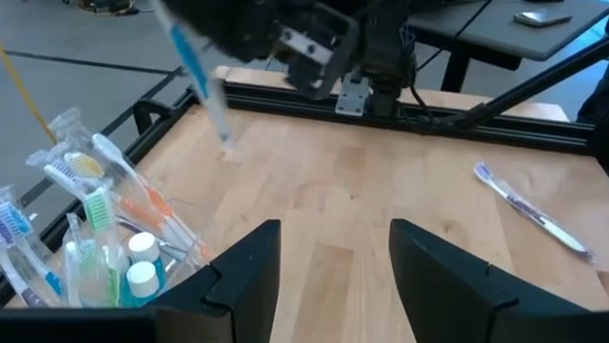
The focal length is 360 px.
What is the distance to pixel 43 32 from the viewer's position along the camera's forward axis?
3266 millimetres

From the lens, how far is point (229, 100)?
0.683 metres

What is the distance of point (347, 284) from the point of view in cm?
39.8

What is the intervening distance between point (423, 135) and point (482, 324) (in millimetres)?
600

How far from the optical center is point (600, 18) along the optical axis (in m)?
0.977

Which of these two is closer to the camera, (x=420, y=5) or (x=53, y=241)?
(x=53, y=241)

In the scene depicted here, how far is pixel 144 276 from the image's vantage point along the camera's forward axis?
0.295m

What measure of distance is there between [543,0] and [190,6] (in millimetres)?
1248

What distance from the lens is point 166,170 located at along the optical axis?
0.539 metres

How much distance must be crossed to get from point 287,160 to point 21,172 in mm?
1877

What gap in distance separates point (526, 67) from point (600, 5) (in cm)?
47.8

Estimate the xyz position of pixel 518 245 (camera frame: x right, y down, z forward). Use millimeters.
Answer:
(263, 91, 444)

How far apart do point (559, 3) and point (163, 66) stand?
257.7 centimetres

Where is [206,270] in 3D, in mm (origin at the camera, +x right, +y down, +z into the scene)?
(-20, 20, 73)

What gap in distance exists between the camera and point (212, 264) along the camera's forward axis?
75 millimetres

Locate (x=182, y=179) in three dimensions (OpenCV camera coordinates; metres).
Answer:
(-0.180, 0.012, 0.527)

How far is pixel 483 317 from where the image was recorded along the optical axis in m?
0.061

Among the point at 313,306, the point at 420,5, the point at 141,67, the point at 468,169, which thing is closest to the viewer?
the point at 313,306

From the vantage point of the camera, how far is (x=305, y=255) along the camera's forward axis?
42.7 cm

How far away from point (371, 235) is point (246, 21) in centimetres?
30.9

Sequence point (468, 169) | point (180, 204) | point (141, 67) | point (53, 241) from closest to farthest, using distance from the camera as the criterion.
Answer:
point (53, 241) < point (180, 204) < point (468, 169) < point (141, 67)

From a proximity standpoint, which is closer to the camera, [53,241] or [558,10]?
[53,241]
